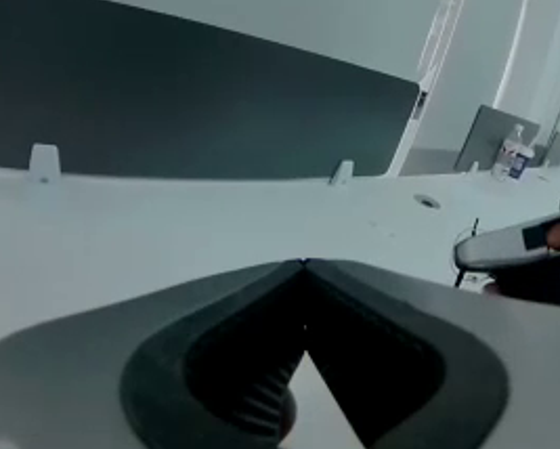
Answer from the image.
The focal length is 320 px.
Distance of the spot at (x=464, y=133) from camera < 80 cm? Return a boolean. false
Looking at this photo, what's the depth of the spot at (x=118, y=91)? about 36.6 cm
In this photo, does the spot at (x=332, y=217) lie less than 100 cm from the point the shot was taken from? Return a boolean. true
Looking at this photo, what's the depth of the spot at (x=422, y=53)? about 83.4 cm
